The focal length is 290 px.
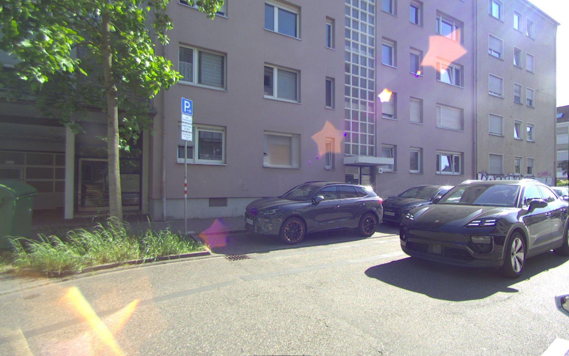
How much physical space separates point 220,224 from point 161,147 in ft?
10.9

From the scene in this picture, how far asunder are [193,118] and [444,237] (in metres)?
8.82

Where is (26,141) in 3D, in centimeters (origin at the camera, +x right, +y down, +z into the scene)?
(-1240, -178, 1392)

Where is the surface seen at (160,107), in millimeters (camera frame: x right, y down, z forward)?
(-4361, -2405, 10060)

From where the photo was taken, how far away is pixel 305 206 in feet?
26.0

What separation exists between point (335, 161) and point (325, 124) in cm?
176

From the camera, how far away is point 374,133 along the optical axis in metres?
15.3

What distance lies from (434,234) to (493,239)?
95 cm

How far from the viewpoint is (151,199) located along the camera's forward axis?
10015mm

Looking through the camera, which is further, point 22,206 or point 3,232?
point 22,206

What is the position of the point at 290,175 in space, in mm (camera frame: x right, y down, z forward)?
(177, -214, 12710)

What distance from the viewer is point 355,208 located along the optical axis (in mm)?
8662

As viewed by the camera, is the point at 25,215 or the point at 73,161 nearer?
the point at 25,215

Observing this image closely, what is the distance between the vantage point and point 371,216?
9.15 m

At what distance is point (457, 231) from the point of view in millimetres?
5282

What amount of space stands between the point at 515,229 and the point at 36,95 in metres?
10.5

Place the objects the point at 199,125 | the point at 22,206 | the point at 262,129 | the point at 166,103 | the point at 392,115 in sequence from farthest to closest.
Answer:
the point at 392,115 > the point at 262,129 > the point at 199,125 > the point at 166,103 > the point at 22,206

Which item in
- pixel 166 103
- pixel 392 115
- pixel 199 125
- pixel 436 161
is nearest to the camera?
pixel 166 103

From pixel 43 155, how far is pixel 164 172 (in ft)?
28.7

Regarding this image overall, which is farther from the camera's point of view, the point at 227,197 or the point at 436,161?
the point at 436,161

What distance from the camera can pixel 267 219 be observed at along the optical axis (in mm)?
7599

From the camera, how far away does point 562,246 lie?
6.68 m

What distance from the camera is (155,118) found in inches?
394
